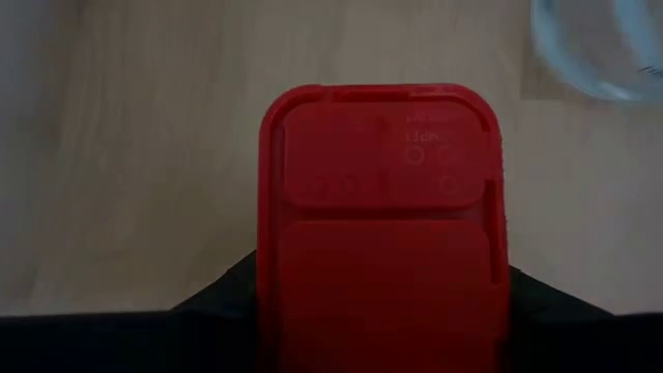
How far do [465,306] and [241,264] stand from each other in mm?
50

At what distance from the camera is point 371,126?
0.065 metres

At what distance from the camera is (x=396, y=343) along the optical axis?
6.2 centimetres

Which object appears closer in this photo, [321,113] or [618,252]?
[321,113]

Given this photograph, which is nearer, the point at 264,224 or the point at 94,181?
the point at 264,224

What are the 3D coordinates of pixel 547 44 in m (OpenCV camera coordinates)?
(0.104, -0.071, 0.161)

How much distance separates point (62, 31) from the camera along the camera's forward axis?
6.41 inches

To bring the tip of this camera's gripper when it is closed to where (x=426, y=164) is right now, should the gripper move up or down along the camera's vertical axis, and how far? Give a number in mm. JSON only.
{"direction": "up", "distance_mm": 24}

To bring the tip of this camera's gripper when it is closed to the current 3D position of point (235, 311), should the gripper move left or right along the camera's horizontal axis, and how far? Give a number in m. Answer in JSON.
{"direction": "left", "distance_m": 0.027}

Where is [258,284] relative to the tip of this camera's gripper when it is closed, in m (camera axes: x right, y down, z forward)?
(-0.025, 0.000, -0.043)

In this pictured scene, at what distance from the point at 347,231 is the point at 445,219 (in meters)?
0.019

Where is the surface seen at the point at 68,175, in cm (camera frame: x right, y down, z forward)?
(-12.6, -0.7, 15.8)

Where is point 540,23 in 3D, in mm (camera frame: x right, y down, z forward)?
(100, -81, 161)

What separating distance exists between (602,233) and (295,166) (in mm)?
165

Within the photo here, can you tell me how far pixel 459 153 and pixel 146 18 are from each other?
0.172m

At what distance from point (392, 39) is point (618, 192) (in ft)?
0.429

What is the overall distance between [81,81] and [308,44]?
0.112 meters

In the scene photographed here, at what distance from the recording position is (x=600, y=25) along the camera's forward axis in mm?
156

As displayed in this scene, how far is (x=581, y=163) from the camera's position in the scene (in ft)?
0.522

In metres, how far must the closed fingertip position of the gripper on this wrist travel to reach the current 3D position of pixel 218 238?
0.079

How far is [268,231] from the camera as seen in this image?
0.217 feet

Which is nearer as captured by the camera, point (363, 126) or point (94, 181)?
point (363, 126)

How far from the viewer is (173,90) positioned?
0.161 metres

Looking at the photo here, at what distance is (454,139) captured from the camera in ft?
0.208

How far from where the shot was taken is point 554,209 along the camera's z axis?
15.8 centimetres
